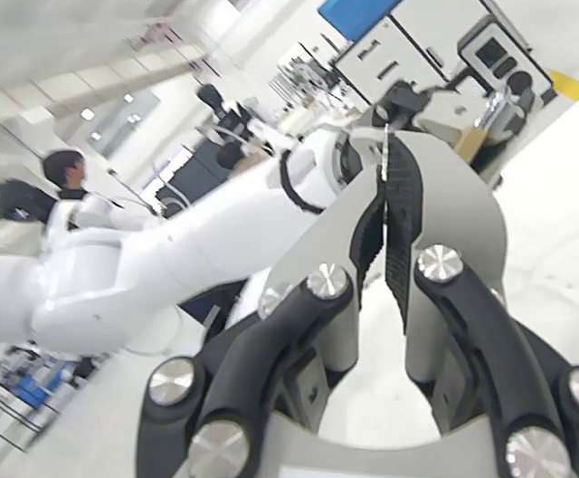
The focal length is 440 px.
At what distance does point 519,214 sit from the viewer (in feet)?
1.348

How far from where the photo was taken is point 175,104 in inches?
234.53

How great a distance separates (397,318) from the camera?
490mm

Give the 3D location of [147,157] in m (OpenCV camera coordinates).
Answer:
(-1.893, -1.101, 6.091)

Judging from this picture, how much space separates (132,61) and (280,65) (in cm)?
205.8

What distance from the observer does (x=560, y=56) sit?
7.571 feet

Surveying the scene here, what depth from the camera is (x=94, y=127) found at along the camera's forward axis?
19.734 ft

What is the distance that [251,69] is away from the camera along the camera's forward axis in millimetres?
6041

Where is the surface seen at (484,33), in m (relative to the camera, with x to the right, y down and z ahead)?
(0.130, -0.136, 0.254)

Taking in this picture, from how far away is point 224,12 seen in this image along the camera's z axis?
602.1 centimetres

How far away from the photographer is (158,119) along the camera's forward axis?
598.8cm

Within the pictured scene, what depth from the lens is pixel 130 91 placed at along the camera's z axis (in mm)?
6025

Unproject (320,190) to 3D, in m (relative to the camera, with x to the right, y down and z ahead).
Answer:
(0.027, -0.038, 0.338)
